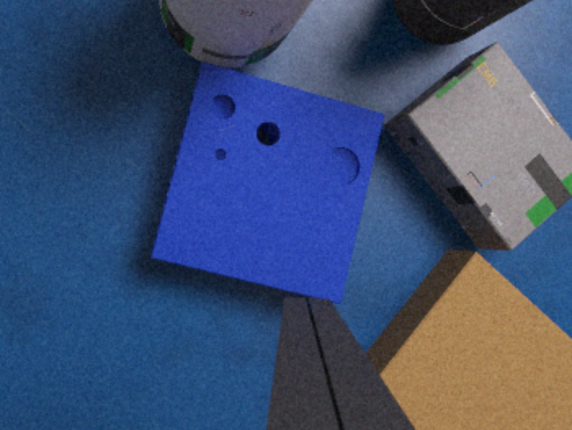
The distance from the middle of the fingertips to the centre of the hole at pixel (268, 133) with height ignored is 2.6 inches.
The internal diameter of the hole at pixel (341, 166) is 0.7 inches.
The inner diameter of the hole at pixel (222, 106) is 0.5 inches.
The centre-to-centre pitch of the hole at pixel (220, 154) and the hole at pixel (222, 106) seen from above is 0.8 inches.
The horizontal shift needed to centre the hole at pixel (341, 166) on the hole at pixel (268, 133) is 1.5 inches.
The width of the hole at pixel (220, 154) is 0.2 inches.
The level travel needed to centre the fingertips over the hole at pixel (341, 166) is 2.6 inches.
